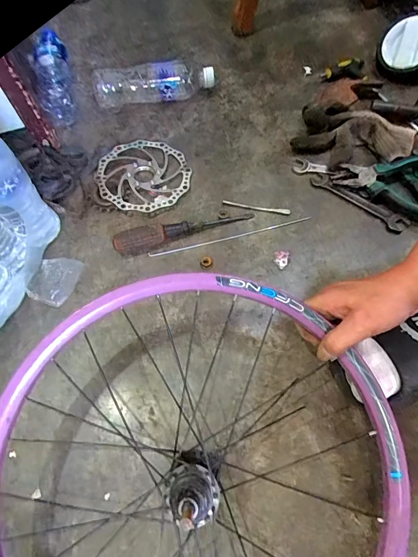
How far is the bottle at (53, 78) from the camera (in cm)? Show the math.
Edges: (45, 28), (63, 127)
Real span ≈ 18.9 cm
Span in the image = √((63 − 45)² + (127 − 28)²) = 101 px
Focal length ≈ 360 px
Distance from the camera = focal length × real span ÷ span in the image = 360 × 18.9 ÷ 101 = 67.4 cm
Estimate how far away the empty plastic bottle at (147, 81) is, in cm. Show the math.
Edges: (93, 89), (215, 76)
Real span ≈ 22.2 cm
Span in the image = √((215 − 93)² + (89 − 76)²) = 123 px
Distance from the camera = focal length × real span ÷ span in the image = 360 × 22.2 ÷ 123 = 65.0 cm
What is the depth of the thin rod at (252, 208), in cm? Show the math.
Edges: (222, 202), (290, 213)
Real span ≈ 10.9 cm
Span in the image = √((290 − 222)² + (213 − 202)²) = 69 px
Distance from the camera = focal length × real span ÷ span in the image = 360 × 10.9 ÷ 69 = 56.9 cm
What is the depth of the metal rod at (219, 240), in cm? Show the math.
Edges: (150, 256), (310, 219)
Real span ≈ 25.1 cm
Span in the image = √((310 − 150)² + (256 − 219)²) = 164 px
Distance from the camera = focal length × real span ÷ span in the image = 360 × 25.1 ÷ 164 = 55.1 cm
